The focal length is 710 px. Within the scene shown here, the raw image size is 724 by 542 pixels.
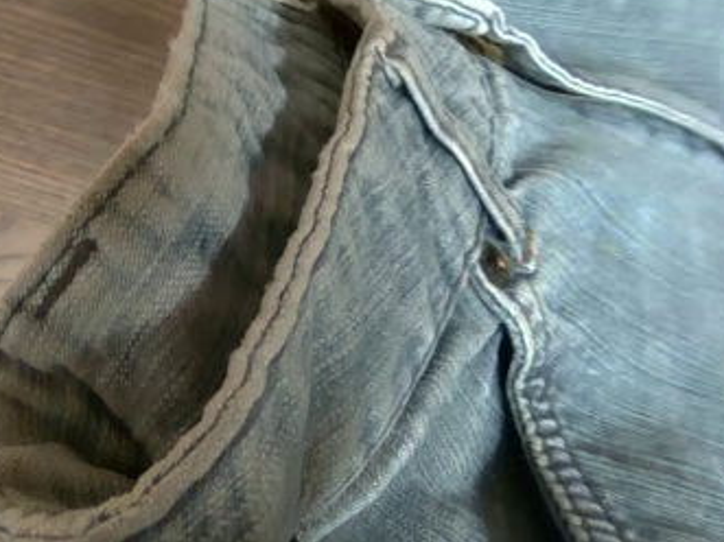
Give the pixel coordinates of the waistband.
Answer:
[252, 309]

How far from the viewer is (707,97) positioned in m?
0.276

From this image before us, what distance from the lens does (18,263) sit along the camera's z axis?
283 millimetres

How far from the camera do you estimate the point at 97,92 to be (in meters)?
0.260

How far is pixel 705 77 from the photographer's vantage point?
0.274m

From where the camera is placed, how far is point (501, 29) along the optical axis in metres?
0.249

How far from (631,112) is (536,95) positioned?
0.115ft

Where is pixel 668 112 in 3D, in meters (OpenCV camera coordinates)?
(0.103, -0.054, 0.270)

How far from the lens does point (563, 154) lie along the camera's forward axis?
0.865ft

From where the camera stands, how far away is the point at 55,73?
0.255 m

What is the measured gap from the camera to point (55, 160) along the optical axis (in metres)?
0.268

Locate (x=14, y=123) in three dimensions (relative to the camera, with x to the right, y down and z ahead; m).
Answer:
(-0.134, -0.058, 0.259)
